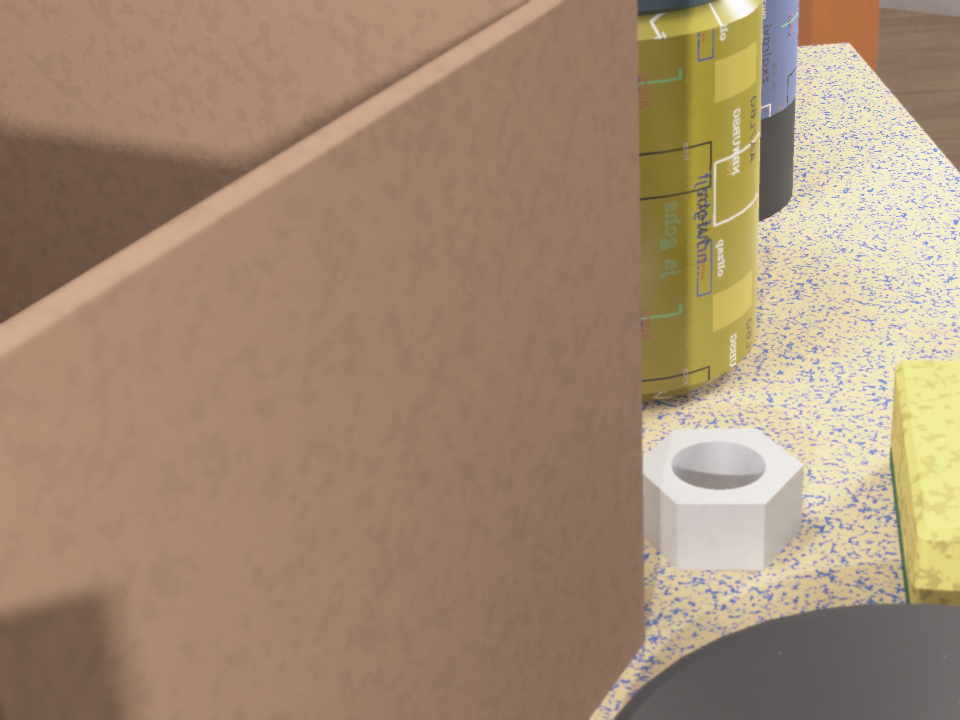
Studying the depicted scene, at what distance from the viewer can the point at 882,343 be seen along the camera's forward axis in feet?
1.87

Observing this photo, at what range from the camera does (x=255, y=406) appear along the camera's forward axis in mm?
263

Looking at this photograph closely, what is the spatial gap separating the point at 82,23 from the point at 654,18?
156 mm

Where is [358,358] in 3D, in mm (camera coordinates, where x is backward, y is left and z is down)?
(-288, 20, 0)

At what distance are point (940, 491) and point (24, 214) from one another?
0.24 meters

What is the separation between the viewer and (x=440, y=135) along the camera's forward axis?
29.9 centimetres

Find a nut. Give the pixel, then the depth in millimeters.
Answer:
(721,515), 454 millimeters

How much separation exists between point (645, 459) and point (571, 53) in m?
0.16

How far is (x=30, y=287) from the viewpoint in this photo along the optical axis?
47.7 centimetres

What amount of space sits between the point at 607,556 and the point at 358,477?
0.399 feet

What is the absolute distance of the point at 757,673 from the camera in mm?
392

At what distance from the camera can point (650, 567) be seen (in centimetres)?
46.5

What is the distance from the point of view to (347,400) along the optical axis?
0.942ft

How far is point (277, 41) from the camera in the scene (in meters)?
0.40

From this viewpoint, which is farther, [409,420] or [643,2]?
[643,2]

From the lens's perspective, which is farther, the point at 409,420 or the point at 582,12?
the point at 582,12

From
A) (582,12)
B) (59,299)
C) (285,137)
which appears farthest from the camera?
(285,137)

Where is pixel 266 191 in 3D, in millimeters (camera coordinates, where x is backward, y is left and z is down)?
(-256, 31, -24)
